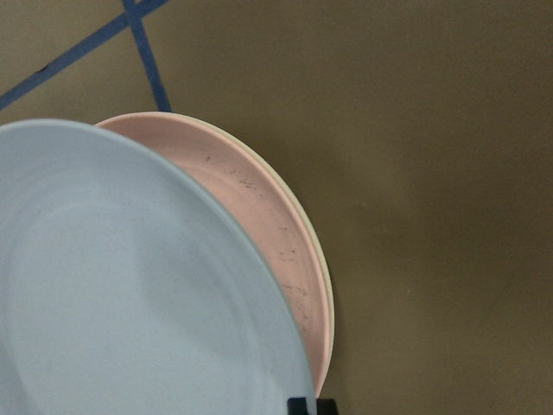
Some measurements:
Input: how far between the point at (x=28, y=261) and the point at (x=362, y=98)
(in mm)
Output: 192mm
Input: What's the z-distance of the point at (x=362, y=98) from the camera? (in mm)
Output: 215mm
Input: Depth reading at the point at (x=365, y=125)? (in mm)
Output: 217mm
Input: Could you tell me how far apart the point at (x=334, y=219) and the point at (x=447, y=117) really are? (in mm)
Output: 80mm
Input: What's the distance to the point at (x=334, y=219) from the camera position? (in mm)
Output: 232mm
Input: How much is the distance from the point at (x=312, y=98) to the point at (x=429, y=93)? (in mm)
Output: 62mm
